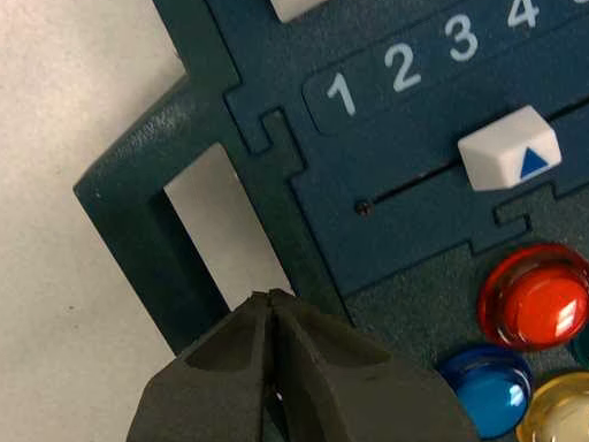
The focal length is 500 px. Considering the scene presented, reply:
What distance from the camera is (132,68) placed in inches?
7.48

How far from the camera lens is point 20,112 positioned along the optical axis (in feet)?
0.606

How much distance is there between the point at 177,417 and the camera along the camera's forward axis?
7.2cm

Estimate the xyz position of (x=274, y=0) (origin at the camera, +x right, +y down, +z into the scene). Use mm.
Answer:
(-5, -47, 106)

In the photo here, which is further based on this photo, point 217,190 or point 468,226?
point 217,190

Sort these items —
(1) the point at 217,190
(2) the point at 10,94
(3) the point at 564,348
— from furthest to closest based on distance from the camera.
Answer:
(1) the point at 217,190 > (2) the point at 10,94 > (3) the point at 564,348

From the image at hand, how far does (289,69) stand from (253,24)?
13 mm

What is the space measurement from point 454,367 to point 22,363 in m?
0.185

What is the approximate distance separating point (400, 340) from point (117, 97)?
13.8 cm

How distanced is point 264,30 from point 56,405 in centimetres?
20.5

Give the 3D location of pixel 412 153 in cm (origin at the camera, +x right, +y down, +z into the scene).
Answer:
(2.9, -1.7, 12.9)

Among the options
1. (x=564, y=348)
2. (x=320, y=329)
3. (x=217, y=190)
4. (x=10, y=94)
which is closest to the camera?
(x=320, y=329)

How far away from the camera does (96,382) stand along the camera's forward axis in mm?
227

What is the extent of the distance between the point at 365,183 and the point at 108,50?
0.120 metres

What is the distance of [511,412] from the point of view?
152 millimetres

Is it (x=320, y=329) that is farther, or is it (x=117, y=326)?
(x=117, y=326)

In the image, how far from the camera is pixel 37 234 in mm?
200

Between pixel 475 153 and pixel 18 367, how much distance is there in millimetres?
211

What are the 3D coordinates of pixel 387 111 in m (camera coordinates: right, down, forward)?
(0.022, -0.027, 0.124)

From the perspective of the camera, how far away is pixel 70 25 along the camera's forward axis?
7.09 inches

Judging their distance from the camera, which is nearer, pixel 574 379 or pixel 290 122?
pixel 290 122

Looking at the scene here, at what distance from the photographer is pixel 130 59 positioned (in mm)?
189

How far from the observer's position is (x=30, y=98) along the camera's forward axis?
18.4 cm
